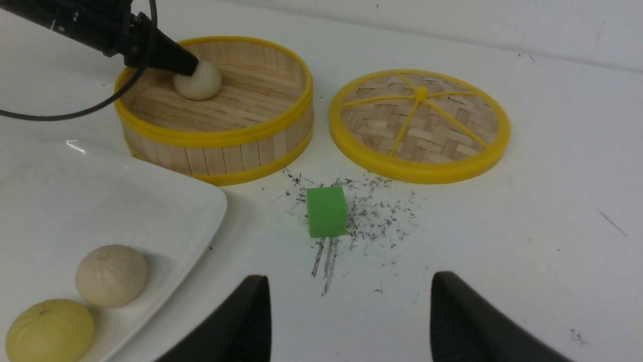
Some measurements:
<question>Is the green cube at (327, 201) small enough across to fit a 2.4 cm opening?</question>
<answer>no</answer>
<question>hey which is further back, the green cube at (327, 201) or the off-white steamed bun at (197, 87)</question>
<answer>off-white steamed bun</answer>
